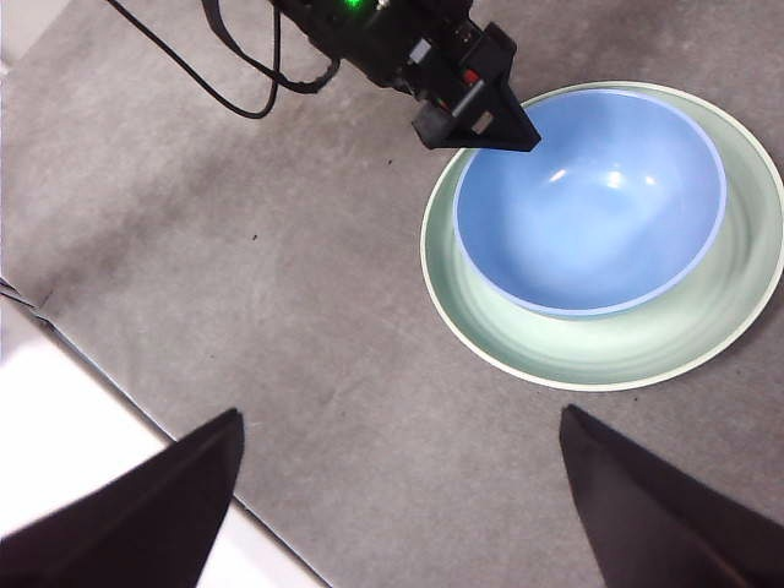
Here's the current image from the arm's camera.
### Sideways, where's the green plate located at x=613, y=349 compared to the fingertips?
From here, 11.8 cm right.

### how much further forward from the jaw tips to the blue bowl located at x=588, y=202
24.7 cm more.

### hmm, the blue bowl located at x=588, y=202... left of my hand or right?
My answer: right.

### Approach-axis distance from fingertips to the green plate located at x=613, y=349, please.
Roughly 17.4 cm.

